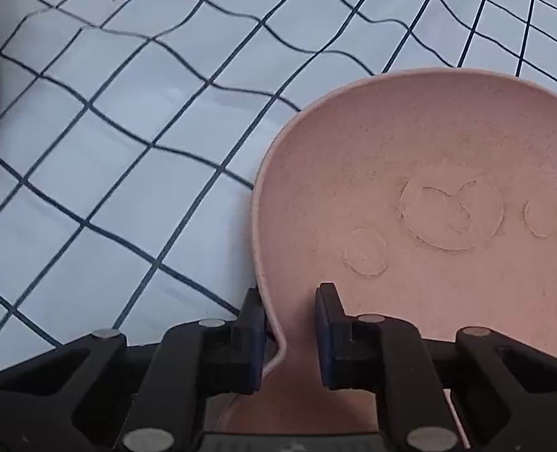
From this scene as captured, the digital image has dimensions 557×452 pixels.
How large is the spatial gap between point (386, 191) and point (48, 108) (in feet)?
0.529

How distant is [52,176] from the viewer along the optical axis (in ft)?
0.645

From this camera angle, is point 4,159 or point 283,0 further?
point 283,0

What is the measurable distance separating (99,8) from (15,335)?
0.184 m

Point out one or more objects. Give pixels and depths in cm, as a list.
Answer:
- pink plate (452, 205): 19.9 cm

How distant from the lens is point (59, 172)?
0.650ft

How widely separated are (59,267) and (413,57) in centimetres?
21.5

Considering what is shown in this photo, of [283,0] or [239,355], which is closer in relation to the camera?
[239,355]

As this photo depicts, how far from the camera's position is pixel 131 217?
194 mm

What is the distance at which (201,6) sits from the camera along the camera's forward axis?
0.824 ft

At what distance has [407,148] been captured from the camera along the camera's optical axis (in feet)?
0.642

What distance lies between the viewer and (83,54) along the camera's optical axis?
0.225 metres

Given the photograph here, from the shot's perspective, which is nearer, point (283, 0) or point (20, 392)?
point (20, 392)

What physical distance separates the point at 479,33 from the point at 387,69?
0.305ft

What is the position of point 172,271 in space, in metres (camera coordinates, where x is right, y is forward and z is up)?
(-0.041, 0.186, -0.018)

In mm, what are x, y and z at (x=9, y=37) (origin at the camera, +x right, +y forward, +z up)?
(-151, 225, 101)

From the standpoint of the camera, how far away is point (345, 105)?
18.2cm

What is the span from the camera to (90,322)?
0.174 m
